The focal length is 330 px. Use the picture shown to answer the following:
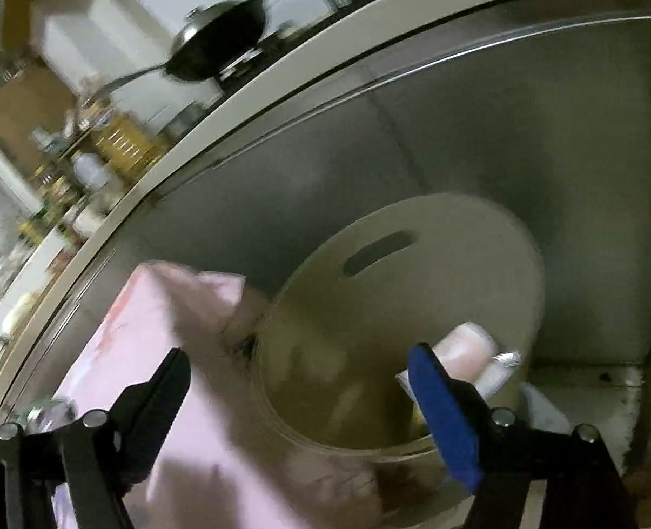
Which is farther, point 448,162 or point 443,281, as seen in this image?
point 448,162

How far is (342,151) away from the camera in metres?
0.419

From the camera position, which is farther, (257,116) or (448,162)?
(257,116)

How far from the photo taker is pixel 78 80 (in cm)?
96.4

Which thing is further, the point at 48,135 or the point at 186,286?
the point at 48,135

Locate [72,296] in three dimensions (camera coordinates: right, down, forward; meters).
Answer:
(-0.669, 0.086, 0.692)

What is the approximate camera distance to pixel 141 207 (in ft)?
2.769

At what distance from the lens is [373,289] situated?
0.314m

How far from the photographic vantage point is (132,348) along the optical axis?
0.290 m

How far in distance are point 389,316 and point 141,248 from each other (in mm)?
792

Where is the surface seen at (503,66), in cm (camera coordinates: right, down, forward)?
(17.0, -18.2, 23.6)

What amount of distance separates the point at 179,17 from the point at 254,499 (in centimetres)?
135.9

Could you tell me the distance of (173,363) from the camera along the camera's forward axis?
0.096 meters

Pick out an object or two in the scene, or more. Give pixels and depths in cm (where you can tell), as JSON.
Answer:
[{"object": "cup", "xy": [468, 356]}, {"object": "bin", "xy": [403, 286], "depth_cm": 30.5}]

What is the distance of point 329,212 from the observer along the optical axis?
20.99 inches

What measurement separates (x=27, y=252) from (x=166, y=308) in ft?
3.959

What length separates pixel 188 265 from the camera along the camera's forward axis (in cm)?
94.0

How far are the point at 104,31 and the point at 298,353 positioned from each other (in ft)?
4.861
